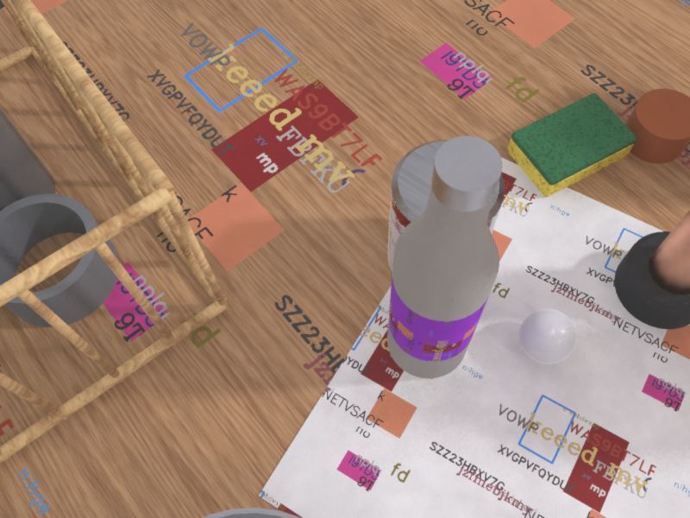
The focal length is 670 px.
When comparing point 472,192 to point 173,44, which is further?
point 173,44

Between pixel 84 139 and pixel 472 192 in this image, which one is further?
pixel 84 139

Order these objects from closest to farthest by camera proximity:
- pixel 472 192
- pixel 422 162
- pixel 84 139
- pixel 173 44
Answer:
pixel 472 192, pixel 422 162, pixel 84 139, pixel 173 44

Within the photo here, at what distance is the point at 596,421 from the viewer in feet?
1.553

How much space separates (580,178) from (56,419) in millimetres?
449

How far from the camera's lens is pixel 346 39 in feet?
2.114

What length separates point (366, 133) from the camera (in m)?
0.594

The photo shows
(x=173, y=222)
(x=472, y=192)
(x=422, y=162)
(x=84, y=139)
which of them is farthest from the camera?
(x=84, y=139)

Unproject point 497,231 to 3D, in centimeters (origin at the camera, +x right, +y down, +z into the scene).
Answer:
(12.4, -2.2, 54.4)

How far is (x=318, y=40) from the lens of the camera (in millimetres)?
645

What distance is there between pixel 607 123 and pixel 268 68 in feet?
1.008

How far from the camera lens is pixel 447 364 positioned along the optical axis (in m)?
0.467

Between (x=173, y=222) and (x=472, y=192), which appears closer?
(x=472, y=192)

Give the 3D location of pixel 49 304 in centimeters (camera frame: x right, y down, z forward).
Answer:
(-21.4, 3.3, 48.5)

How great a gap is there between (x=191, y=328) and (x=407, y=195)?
0.196m

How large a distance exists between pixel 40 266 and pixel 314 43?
1.257ft

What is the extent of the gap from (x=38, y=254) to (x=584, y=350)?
43.9 cm

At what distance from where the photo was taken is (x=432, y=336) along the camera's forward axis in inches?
16.21

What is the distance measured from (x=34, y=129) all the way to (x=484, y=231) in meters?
0.454

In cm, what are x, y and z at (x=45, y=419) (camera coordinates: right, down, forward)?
(-21.3, 11.4, 47.6)

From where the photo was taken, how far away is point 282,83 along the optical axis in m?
0.622

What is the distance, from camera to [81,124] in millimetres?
607

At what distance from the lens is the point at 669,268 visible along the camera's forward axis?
0.460 m
